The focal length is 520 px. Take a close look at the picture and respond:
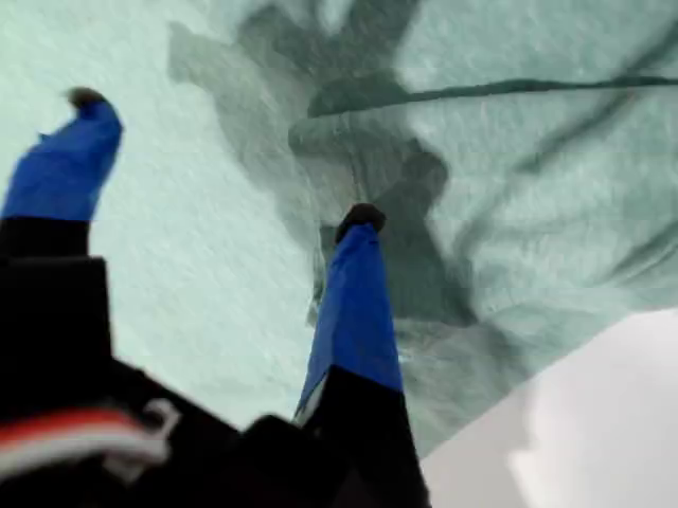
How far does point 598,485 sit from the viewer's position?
0.662ft

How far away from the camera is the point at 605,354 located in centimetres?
17.1

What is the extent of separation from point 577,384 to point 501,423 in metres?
0.034

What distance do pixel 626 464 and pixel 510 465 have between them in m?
0.042

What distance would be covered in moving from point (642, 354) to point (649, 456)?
4.8 centimetres

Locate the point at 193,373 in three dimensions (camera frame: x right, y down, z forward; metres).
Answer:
(-0.066, 0.055, 0.243)

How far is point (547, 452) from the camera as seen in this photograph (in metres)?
0.202

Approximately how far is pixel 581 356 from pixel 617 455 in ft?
0.165

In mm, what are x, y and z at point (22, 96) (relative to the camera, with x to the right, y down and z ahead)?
(-116, -58, 194)

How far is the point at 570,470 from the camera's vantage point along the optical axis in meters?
0.202

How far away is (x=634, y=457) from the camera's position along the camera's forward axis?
0.190 meters

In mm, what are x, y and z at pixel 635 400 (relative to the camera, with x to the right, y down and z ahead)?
(101, 49, 177)

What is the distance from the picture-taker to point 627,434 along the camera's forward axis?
0.185 meters

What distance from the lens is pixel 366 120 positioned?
15.1cm

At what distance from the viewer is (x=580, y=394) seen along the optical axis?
181 mm

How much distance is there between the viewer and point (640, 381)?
17.2 cm
